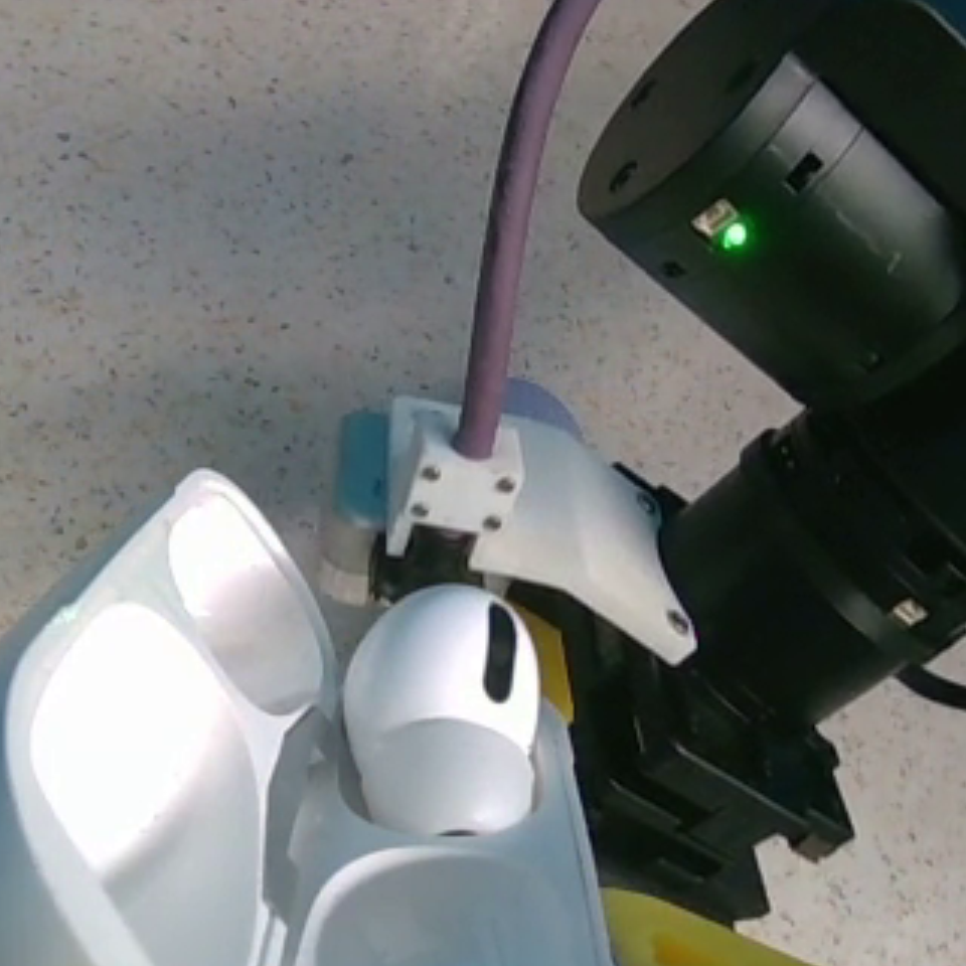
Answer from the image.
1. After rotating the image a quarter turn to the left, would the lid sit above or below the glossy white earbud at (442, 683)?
below
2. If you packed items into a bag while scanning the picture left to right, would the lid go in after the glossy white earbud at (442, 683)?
no
